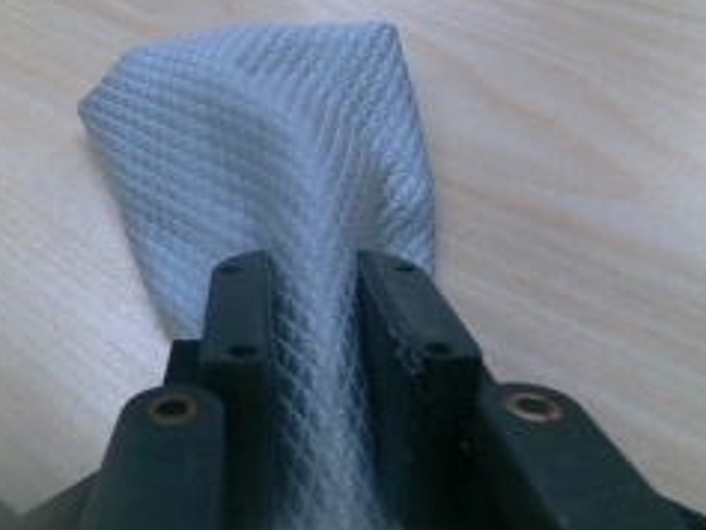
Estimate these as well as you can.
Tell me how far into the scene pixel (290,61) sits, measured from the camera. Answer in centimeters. Around 11.4 centimeters.
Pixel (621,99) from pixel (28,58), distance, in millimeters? Around 145 millimeters.
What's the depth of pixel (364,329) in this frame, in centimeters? Around 8.6 centimeters.
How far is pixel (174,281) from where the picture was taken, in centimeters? Around 10.3 centimeters.
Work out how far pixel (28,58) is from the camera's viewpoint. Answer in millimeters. Around 157 millimeters.
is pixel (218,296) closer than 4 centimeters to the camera Nope.
